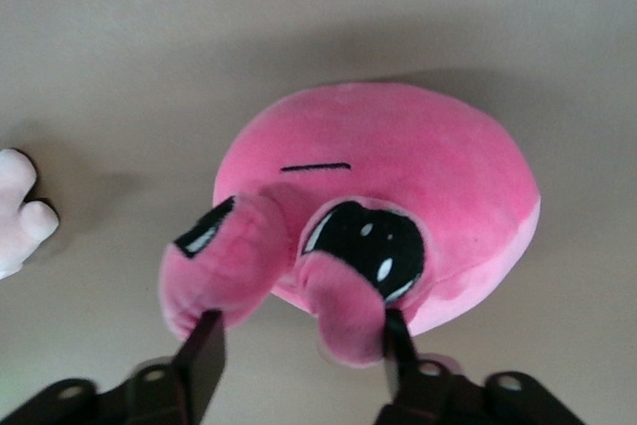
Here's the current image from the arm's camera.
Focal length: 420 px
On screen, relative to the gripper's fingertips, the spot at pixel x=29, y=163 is higher.
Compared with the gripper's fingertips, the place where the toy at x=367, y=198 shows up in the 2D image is higher.
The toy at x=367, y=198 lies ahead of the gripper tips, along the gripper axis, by 0.013 metres.
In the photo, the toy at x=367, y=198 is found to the right of the gripper.
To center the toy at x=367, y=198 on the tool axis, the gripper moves 0.026 metres right and 0.049 metres up.
